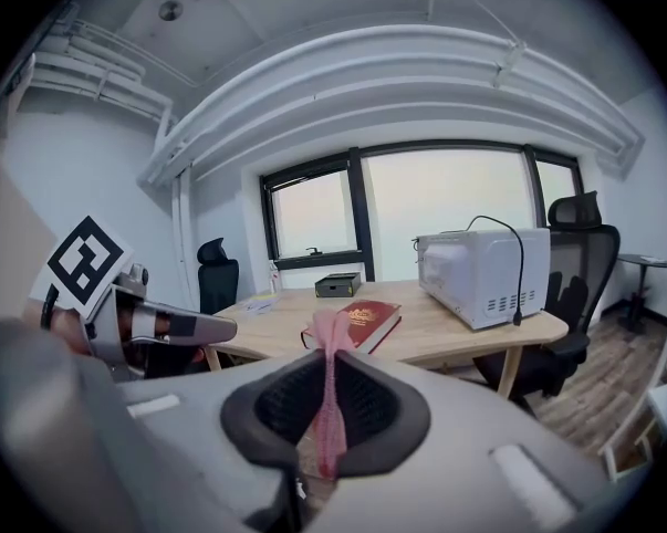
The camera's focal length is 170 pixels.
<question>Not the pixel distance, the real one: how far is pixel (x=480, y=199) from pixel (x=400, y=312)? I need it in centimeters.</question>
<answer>136.4 centimeters</answer>
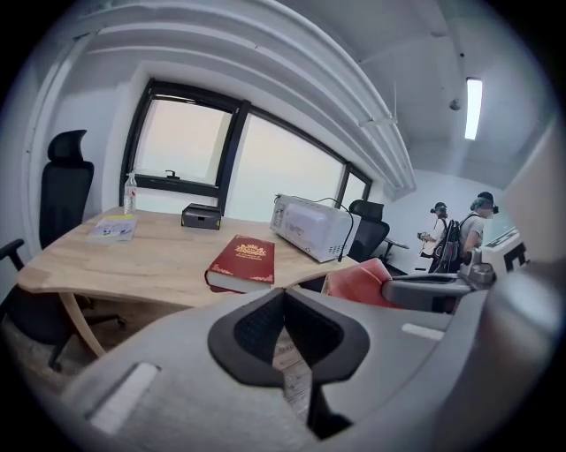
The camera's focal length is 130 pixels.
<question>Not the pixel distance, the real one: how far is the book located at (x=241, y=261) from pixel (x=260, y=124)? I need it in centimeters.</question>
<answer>141.0 centimeters</answer>
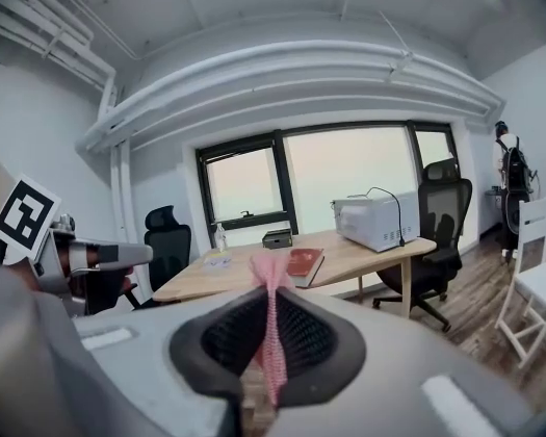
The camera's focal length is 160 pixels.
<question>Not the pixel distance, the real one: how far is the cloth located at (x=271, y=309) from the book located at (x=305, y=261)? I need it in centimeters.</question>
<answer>58.1 centimeters</answer>
